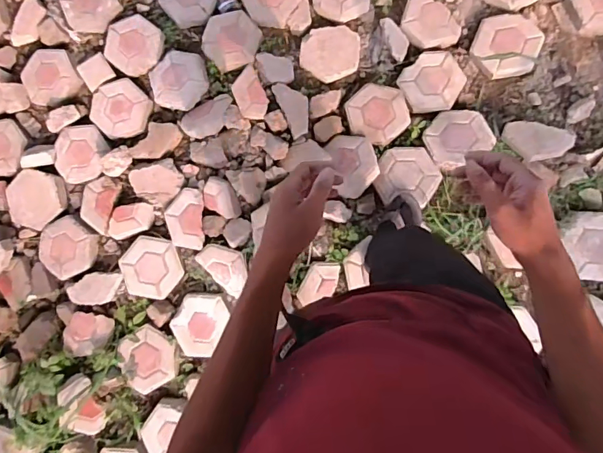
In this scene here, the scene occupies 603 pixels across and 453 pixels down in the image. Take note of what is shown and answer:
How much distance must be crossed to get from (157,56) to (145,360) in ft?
3.476

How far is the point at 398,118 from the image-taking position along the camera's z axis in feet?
4.928

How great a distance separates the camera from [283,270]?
1.620ft

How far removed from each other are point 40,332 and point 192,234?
0.632 m

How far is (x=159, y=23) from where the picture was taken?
156.2 centimetres

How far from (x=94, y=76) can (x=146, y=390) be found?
1.107m

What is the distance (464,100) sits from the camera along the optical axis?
1.503m

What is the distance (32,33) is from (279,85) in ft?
3.085

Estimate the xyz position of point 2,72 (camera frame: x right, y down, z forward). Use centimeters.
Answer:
(-111.8, -57.6, 155.9)

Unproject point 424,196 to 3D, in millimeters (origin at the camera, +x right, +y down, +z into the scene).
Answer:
(384, -99, 1432)

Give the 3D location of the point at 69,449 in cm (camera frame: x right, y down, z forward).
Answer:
(-75.4, 71.3, 147.7)

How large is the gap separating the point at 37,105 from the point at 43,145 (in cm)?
14.9

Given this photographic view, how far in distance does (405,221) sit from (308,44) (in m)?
0.699

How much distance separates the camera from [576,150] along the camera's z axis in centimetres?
144.4

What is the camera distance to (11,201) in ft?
5.067

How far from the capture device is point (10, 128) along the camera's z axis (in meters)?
1.543

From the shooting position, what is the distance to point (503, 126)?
58.18 inches

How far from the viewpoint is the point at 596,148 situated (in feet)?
4.695
